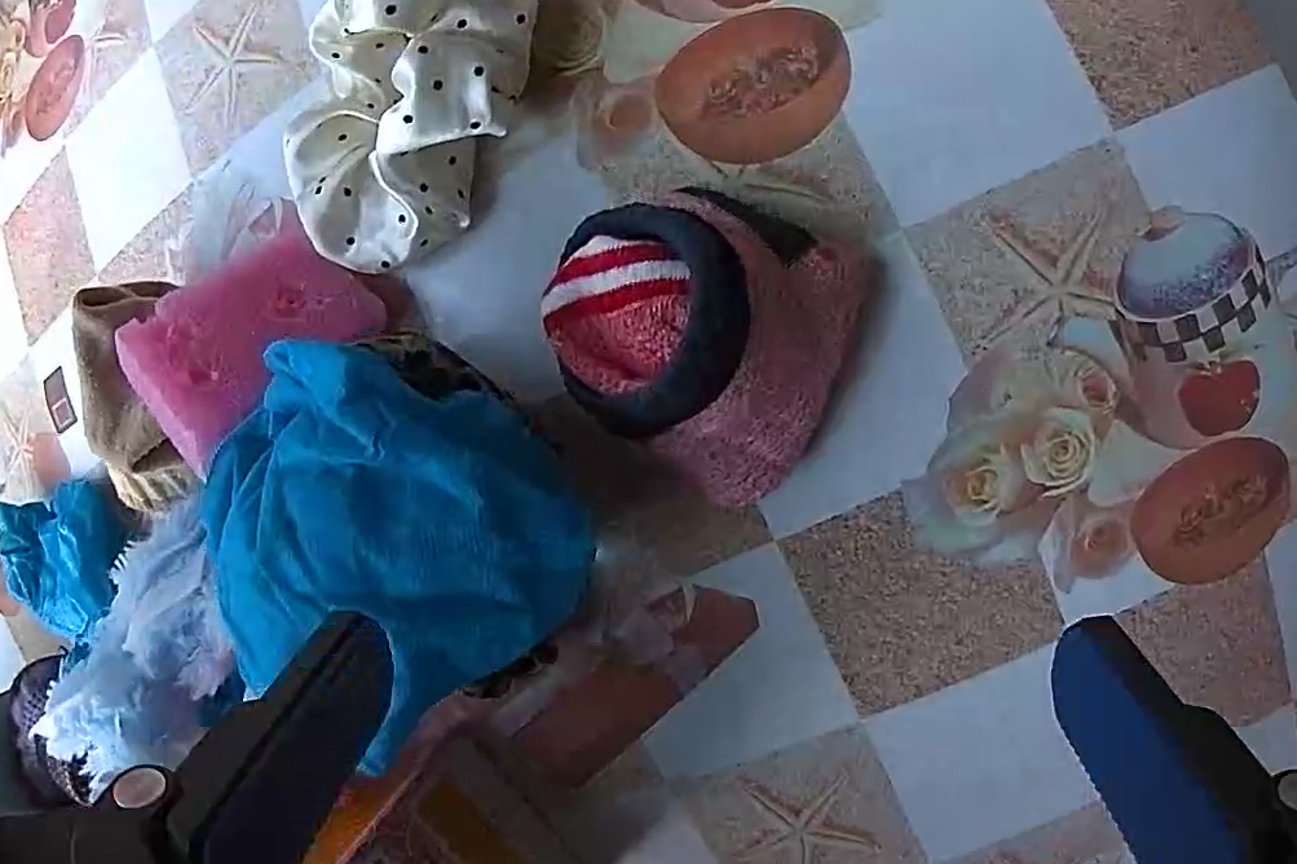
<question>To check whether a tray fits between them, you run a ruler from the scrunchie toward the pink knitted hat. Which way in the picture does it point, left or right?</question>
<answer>right</answer>
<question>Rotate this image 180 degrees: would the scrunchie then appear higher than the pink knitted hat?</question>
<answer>no</answer>
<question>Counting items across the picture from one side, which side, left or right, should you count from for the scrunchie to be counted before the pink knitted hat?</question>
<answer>left</answer>
